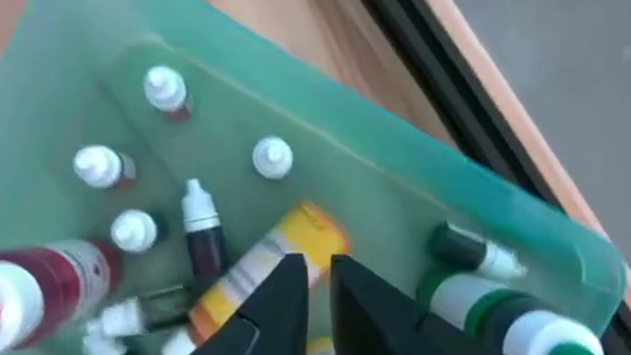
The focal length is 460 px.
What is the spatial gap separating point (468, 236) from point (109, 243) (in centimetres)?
18.2

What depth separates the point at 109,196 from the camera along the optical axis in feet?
0.757

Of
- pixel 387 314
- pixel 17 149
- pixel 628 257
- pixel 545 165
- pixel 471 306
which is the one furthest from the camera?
pixel 628 257

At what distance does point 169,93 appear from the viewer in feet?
0.650

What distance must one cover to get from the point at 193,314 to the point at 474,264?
14.0 centimetres

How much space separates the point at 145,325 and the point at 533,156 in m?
0.217

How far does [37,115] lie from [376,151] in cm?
17.6

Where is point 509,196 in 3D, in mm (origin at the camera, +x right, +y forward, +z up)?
(81, 198, -8)

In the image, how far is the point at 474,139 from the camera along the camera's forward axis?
242mm

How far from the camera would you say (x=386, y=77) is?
25.4 centimetres

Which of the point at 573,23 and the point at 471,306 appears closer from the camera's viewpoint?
the point at 471,306

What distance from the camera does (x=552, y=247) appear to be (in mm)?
221

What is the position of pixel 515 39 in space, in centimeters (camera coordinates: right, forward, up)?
(48.5, 117.4, 33.6)

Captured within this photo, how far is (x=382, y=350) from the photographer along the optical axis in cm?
7.2

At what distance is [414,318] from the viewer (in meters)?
0.074

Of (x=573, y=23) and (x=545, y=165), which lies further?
(x=573, y=23)

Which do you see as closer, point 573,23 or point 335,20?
point 335,20

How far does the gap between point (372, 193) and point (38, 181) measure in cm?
17.3

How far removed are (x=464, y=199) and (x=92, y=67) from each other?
20.0cm

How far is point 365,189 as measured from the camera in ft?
0.812

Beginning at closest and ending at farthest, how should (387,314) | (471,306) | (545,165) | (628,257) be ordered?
(387,314) < (471,306) < (545,165) < (628,257)

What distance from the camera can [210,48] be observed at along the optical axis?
237mm

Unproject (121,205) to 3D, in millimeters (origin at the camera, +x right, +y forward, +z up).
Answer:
(-100, 231, -14)
